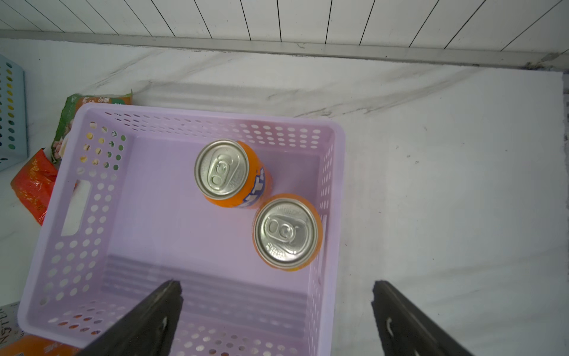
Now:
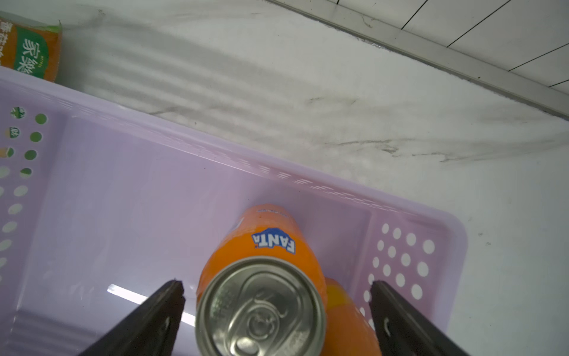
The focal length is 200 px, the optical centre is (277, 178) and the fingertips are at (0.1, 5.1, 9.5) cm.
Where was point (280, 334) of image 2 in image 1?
[229, 171]
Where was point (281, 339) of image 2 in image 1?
[230, 173]
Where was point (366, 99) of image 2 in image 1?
[304, 88]
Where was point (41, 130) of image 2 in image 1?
[123, 144]
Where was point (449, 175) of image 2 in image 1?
[372, 121]
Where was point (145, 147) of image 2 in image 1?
[176, 145]
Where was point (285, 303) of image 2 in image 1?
[231, 158]
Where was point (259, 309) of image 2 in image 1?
[220, 162]
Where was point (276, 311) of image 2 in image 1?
[228, 163]
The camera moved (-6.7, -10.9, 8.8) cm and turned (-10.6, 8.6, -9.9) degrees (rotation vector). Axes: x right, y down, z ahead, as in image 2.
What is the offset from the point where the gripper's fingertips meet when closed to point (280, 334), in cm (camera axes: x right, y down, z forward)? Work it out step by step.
In image 1: (229, 171)
Lens distortion: small
Without the rotation = (229, 171) rotated by (10.6, -8.6, 9.9) degrees = (199, 120)
Disparity in y = 120 - 334 = -214 px
Pixels from centre = 120 - 178 = -58 px
Depth = (focal length * move down - pixels from centre * move ahead) / disparity = (200 * (-10.9) - (-58) * 8.8) / (-214) = (-2180 - (-510.4)) / (-214) = -1669.6 / (-214) = 7.8 cm
Right of the camera ≈ 0.1 cm
Down from the camera ≈ 5.7 cm
Offset = (right, down, depth) - fingertips = (0.1, 5.7, 7.8) - (0.1, 5.1, 9.5) = (0.0, 0.6, -1.7) cm
Between the fingers? yes
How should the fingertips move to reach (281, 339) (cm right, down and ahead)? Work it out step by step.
In image 1: (230, 173)
Lens distortion: small
Without the rotation = (230, 173) rotated by (10.6, -8.6, 9.9) degrees = (200, 123)
Disparity in y = 123 - 339 = -216 px
Pixels from centre = 123 - 178 = -55 px
Depth = (focal length * move down - pixels from centre * move ahead) / disparity = (200 * (-10.9) - (-55) * 8.8) / (-216) = (-2180 - (-484)) / (-216) = -1696 / (-216) = 7.9 cm
Right of the camera ≈ 0.2 cm
Down from the camera ≈ 5.9 cm
Offset = (right, down, depth) - fingertips = (0.2, 5.9, 7.9) - (0.1, 5.1, 9.5) = (0.1, 0.8, -1.6) cm
Between the fingers? yes
